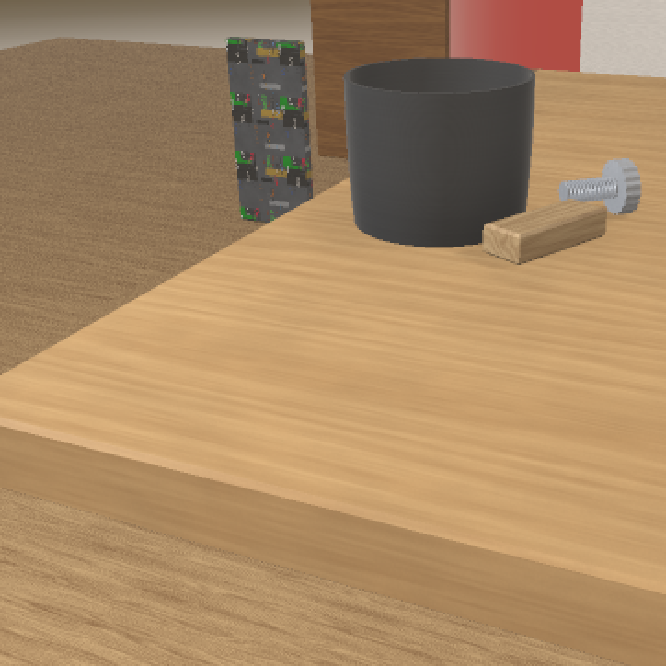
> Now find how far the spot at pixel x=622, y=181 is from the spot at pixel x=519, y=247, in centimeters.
9
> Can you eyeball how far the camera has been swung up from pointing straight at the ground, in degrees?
65
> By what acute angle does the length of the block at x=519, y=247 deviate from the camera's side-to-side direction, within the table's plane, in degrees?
36
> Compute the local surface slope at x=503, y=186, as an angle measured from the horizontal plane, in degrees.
87
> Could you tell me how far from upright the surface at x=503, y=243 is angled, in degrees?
1
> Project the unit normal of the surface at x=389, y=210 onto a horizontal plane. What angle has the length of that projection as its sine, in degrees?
86
